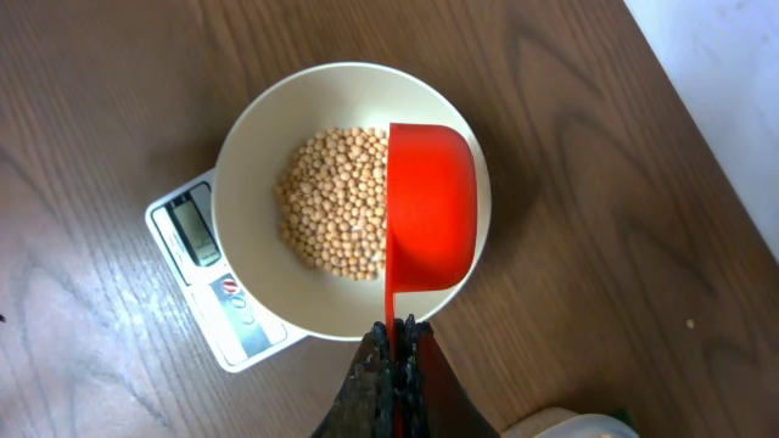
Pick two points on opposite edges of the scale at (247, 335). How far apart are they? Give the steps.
Real span ≈ 15.1 cm
Edge pixels: (173, 192), (267, 357)
Span in pixels = √((267 - 173)² + (357 - 192)²) = 190 px
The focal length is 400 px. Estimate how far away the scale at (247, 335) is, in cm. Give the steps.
Distance from the camera = focal length × real span / span in pixels = 400 × 15.1 / 190 = 31.8 cm
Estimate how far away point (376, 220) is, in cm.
29.4
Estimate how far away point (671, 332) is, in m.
0.35
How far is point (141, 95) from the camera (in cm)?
33.4
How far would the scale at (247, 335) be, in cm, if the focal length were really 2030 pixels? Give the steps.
Distance from the camera = focal length × real span / span in pixels = 2030 × 15.1 / 190 = 161.3 cm
